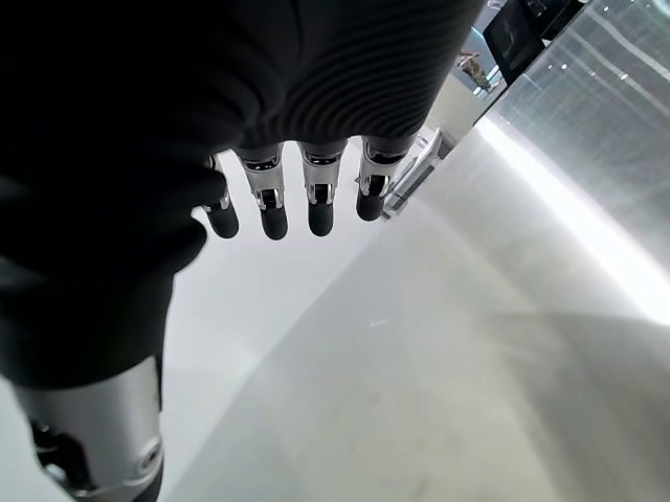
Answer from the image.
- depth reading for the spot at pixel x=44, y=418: 5 cm
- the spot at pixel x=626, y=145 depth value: 21 cm
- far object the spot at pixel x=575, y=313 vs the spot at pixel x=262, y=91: the spot at pixel x=575, y=313
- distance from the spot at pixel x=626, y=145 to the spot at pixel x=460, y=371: 19 cm
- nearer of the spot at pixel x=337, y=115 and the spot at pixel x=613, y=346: the spot at pixel x=337, y=115
